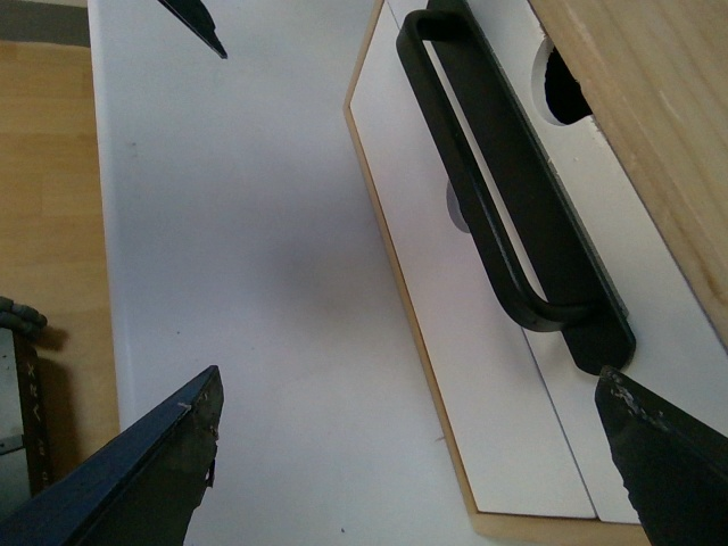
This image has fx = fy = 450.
The picture puts the point at (647, 470) at a depth of 8.4 cm.
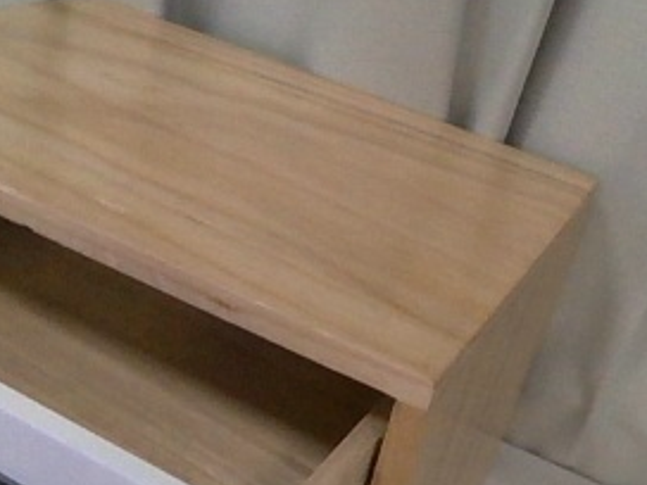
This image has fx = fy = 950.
The picture puts the point at (645, 383) at a depth of 56.3 cm.
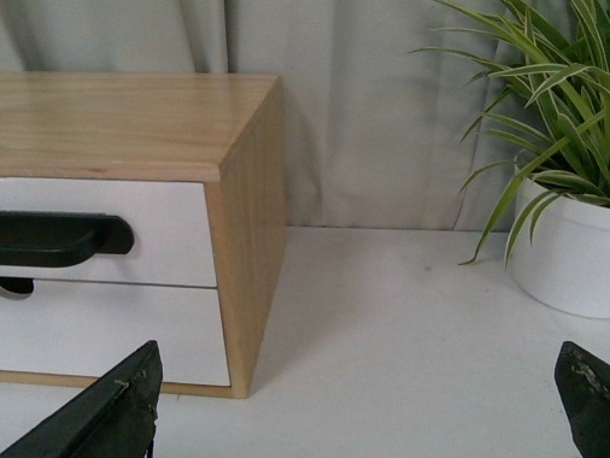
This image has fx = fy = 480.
The picture puts the point at (593, 107) at a depth of 43.7 cm.
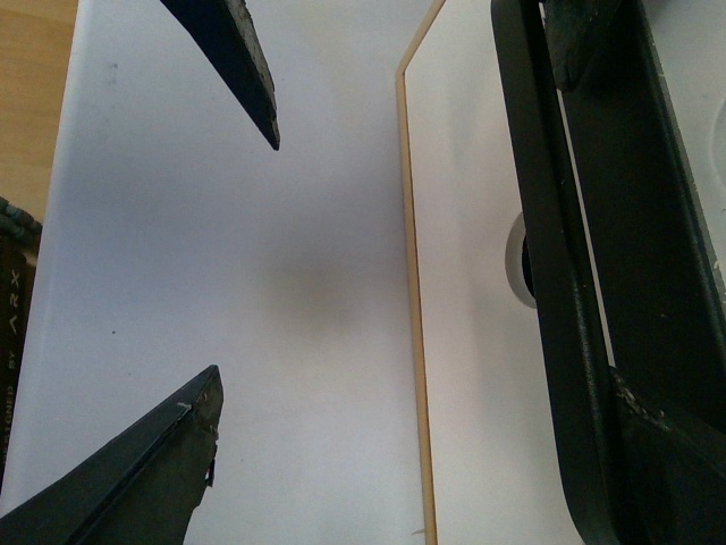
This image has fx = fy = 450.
The picture puts the point at (636, 439) at a depth of 8.5 cm.
